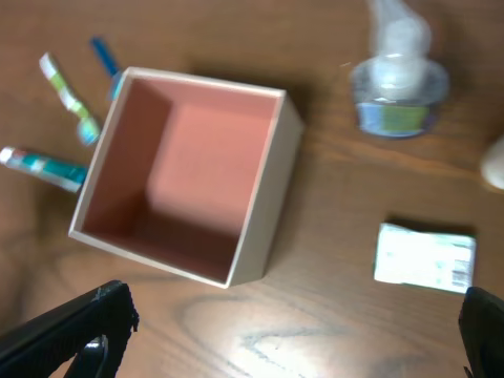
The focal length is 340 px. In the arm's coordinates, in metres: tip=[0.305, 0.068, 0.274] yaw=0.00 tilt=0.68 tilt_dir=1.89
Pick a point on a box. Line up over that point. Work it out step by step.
Box: at (180, 206)
Spot straight below the gripper: (357, 275)
Error right in the image ≈ -0.219 m
Error up in the image ≈ 0.081 m
Image right, in the arm's axes = (cos(yaw), sin(yaw)) = (cos(0.00), sin(0.00)) = (1.000, 0.000)
Image up, in the arm's axes = (-sin(yaw), cos(yaw)) = (0.000, 1.000)
Move = error right × image right + error up × image up = -0.219 × (1.000, 0.000) + 0.081 × (0.000, 1.000) = (-0.219, 0.081) m
Goal = tip + move = (0.305, 0.068) + (-0.219, 0.081) = (0.086, 0.149) m
Distance to move = √((-0.219)² + 0.081²) = 0.233 m
Lined up before moving (within 0.02 m)? 0.233 ≥ 0.02, so no
